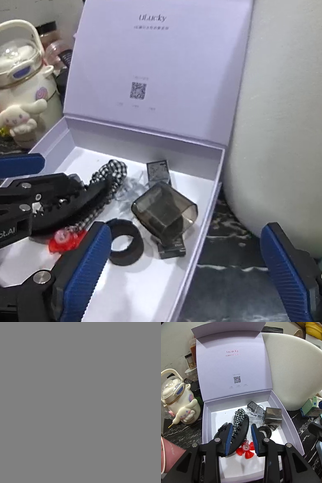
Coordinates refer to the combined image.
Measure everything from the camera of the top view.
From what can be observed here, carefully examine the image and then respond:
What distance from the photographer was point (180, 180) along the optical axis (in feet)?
1.00

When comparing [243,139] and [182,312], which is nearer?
[182,312]

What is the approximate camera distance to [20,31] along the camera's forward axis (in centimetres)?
48.5

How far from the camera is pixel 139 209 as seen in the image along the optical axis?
0.733 ft

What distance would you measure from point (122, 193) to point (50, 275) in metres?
0.22

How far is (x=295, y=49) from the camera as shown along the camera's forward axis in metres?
0.15

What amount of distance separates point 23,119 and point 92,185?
0.485ft

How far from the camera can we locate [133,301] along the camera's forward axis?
0.21m

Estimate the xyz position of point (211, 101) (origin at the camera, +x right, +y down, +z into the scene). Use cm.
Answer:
(5.2, -6.3, 25.8)

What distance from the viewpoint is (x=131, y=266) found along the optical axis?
235mm

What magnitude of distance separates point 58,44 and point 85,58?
0.611ft

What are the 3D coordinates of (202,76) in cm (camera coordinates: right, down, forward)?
(4.3, -9.0, 25.7)

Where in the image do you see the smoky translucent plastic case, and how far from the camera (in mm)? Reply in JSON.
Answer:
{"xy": [164, 205], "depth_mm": 221}

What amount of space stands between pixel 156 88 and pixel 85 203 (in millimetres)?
146

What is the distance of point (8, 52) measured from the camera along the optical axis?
11.03 inches

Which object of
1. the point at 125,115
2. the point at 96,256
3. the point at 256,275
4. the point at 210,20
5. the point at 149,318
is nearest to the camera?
the point at 96,256

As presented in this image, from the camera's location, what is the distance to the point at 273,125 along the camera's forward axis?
0.19m

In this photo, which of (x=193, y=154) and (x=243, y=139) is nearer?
(x=243, y=139)
